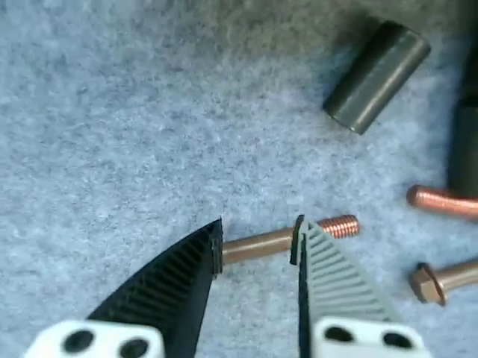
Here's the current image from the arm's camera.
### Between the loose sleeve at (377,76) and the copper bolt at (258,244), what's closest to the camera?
loose sleeve

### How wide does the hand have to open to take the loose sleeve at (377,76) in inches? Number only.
0.7

